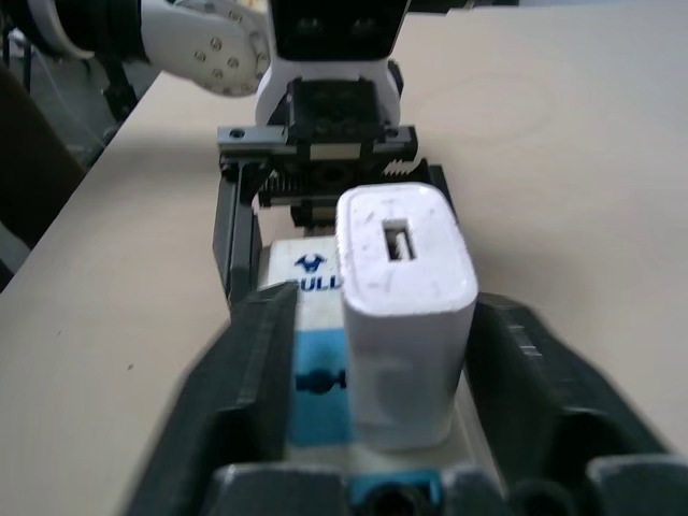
Input: Could you estimate how far the charger at <407, 313> is from the camera in m?
Output: 0.069 m
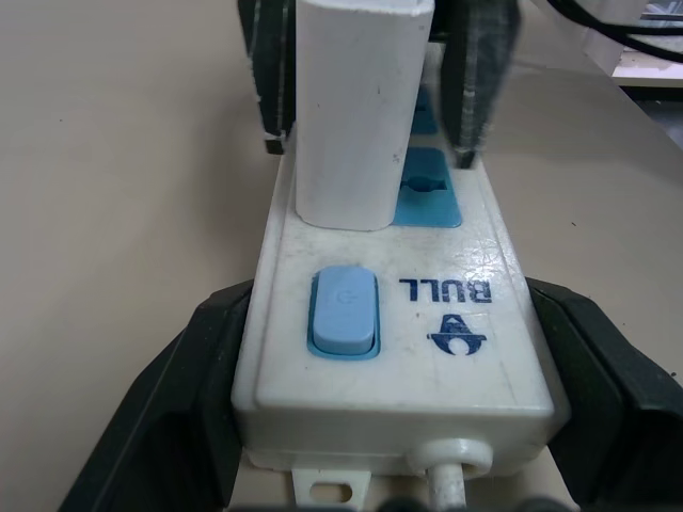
Input: Could you estimate how far pixel <475, 427> is from the camera in m?
Output: 0.072 m
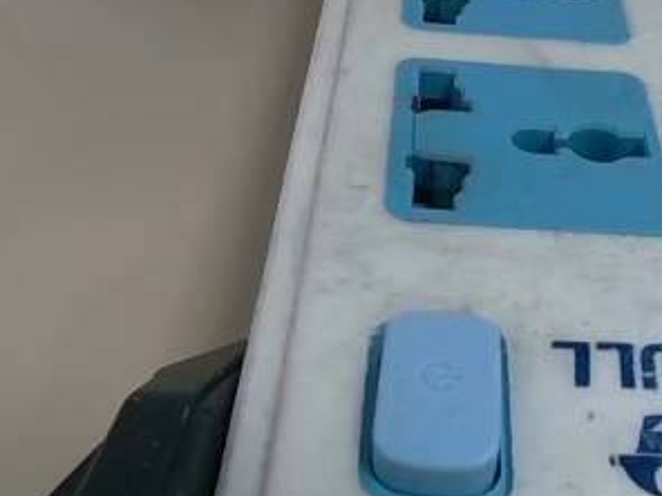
Input: Could you estimate how far the power strip at <531, 235> is from the camera in m?
Output: 0.095 m
